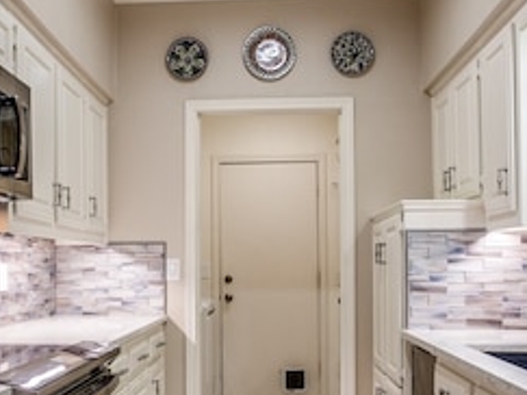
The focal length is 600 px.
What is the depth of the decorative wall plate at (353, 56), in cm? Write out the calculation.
Edges: (353, 29), (353, 78)
Real span: about 26.8 cm
Apparent span = 78 - 29 = 49 px
Depth = focal length * real span / apparent span = 600 * 26.8 / 49 = 328.2 cm
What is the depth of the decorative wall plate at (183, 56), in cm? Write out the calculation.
Edges: (186, 36), (186, 83)
Real span: about 26.4 cm
Apparent span = 83 - 36 = 47 px
Depth = focal length * real span / apparent span = 600 * 26.4 / 47 = 337.0 cm
